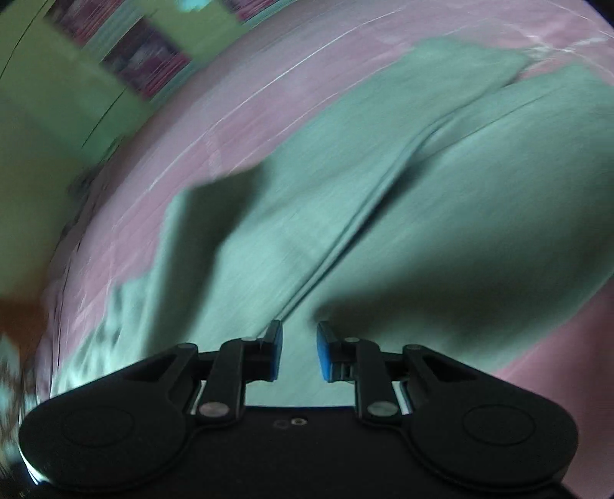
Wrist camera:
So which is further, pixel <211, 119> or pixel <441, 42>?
Pixel <211, 119>
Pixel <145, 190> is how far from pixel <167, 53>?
~1.349 m
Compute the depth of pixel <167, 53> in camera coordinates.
~1.222 m
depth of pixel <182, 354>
~0.084 m
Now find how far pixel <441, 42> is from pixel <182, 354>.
~0.385 m
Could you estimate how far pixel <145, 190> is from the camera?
~0.548 m
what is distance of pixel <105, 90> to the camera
~1.212 m
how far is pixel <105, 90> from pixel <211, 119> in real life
~1.474 m
